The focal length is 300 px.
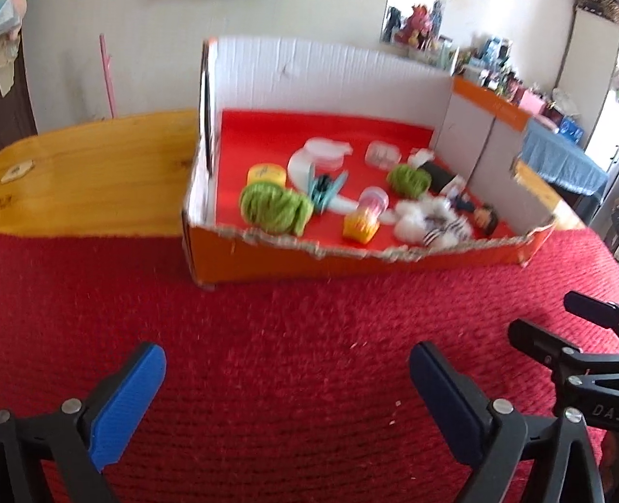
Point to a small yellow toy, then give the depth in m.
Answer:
(361,226), 0.178 m

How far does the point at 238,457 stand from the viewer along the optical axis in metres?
0.096

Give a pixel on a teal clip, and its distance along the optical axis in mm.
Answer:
(327, 188), 217 mm

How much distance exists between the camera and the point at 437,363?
90mm

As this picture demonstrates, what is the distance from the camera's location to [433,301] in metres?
0.172

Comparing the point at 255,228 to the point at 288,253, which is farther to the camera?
the point at 255,228

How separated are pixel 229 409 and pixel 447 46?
1338mm

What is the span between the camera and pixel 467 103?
27.3cm

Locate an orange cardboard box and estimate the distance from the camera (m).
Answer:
(334, 265), 0.146 m

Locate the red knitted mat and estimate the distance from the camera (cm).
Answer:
(267, 339), 13.8 cm

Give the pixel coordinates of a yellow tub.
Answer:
(267, 173)

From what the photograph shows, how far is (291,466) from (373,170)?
253mm

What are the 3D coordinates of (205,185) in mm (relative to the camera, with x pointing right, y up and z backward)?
(-69, 45, -187)

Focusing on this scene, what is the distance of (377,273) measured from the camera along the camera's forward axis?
0.573ft

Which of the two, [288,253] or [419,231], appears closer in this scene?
[288,253]

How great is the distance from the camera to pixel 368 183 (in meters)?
0.255

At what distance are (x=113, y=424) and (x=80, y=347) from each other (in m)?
0.080

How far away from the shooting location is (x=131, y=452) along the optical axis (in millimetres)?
86

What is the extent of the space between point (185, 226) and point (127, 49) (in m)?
1.366

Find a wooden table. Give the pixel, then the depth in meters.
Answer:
(93,156), 0.247 meters

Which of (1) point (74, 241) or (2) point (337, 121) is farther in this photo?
(2) point (337, 121)

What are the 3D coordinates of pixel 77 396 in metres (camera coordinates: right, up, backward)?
(-0.108, -0.068, -0.094)

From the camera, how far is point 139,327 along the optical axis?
12.8 cm
